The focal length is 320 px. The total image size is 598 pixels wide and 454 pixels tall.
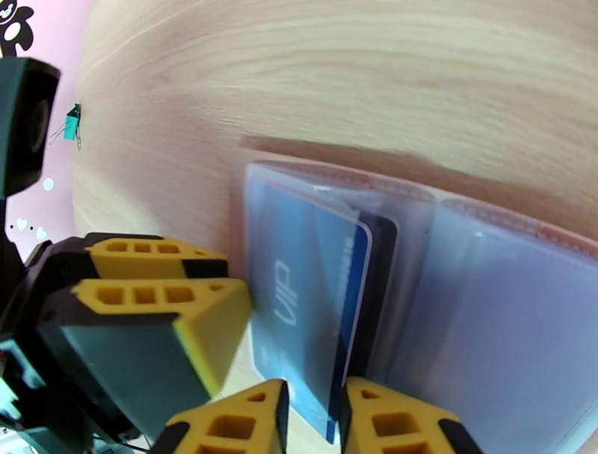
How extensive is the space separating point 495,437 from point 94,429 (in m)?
0.142

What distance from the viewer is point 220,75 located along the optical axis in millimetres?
116

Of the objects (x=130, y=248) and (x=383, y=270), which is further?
(x=130, y=248)

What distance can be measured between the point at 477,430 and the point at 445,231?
0.067 metres

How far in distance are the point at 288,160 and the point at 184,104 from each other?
74 mm

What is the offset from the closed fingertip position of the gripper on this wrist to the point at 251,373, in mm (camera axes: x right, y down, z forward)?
(-31, 22, 57)

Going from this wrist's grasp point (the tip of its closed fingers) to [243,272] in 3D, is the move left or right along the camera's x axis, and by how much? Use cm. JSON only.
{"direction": "left", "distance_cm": 2.8}

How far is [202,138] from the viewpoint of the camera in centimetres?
13.0

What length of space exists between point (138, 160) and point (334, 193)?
0.515ft

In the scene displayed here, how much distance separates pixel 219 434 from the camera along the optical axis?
0.222ft

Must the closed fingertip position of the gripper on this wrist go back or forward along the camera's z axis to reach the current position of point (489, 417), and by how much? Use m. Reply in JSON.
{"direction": "back", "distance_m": 0.019}

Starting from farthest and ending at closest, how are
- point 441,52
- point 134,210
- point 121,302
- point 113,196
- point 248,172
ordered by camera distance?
point 113,196, point 134,210, point 248,172, point 121,302, point 441,52

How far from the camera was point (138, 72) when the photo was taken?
0.540 ft

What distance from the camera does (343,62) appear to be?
3.24 inches

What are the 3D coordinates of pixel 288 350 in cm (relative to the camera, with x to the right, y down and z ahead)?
(-0.7, 3.9, 10.2)

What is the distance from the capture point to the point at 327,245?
7.9 centimetres

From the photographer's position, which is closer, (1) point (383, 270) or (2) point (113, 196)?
(1) point (383, 270)

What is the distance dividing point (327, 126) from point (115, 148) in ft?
0.663

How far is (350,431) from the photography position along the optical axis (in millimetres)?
66

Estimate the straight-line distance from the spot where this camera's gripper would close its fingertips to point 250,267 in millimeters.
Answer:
51

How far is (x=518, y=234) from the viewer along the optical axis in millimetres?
62

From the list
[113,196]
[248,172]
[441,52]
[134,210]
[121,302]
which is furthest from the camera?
[113,196]

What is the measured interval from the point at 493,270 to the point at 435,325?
0.073ft

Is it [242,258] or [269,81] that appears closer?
[269,81]

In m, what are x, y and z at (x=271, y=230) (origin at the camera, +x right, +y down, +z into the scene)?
(-0.012, -0.001, 0.100)

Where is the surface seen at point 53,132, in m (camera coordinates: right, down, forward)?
(-0.422, -0.169, 0.357)

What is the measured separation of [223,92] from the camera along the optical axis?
0.380 ft
